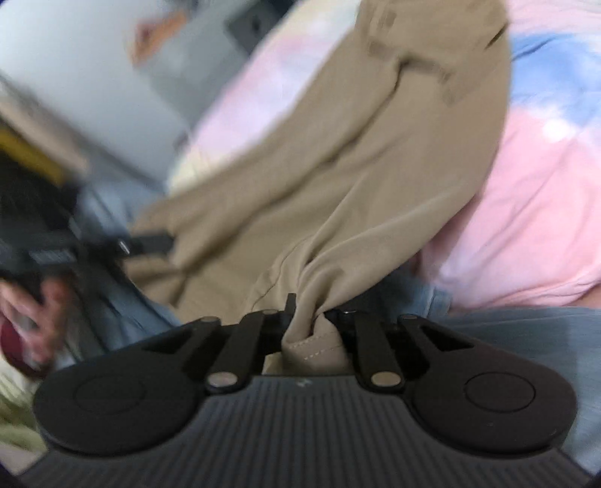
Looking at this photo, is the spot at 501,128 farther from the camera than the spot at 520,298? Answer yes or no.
yes
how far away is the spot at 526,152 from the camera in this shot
7.9 inches
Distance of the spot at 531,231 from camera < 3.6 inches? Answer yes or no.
no
